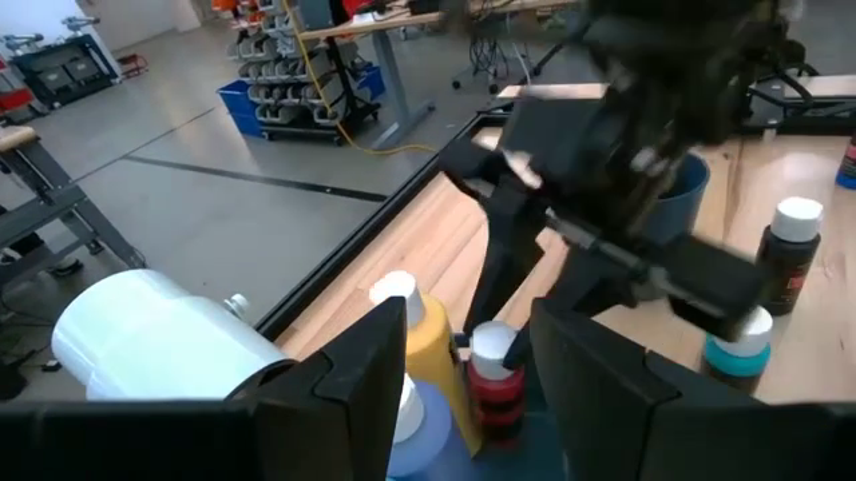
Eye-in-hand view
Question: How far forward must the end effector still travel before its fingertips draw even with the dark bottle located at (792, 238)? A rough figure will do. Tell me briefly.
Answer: Looks like 21 centimeters.

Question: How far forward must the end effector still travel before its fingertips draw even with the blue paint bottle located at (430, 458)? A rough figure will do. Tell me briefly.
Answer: Looks like 5 centimeters.

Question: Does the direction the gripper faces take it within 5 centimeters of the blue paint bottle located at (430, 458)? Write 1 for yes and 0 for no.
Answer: 0

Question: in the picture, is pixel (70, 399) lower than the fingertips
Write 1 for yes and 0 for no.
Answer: 1.

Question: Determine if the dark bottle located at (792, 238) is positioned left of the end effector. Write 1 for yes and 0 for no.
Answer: 0

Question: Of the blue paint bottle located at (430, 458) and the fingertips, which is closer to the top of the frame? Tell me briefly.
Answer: The fingertips are closer to the top edge than the blue paint bottle located at (430, 458).

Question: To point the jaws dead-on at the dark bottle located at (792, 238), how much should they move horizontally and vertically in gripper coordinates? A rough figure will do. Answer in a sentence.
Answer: Move the gripper 26 centimeters right and 5 centimeters down.

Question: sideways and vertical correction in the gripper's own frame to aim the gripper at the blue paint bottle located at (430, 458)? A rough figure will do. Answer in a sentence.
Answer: You'd move 1 centimeter left and 10 centimeters down.

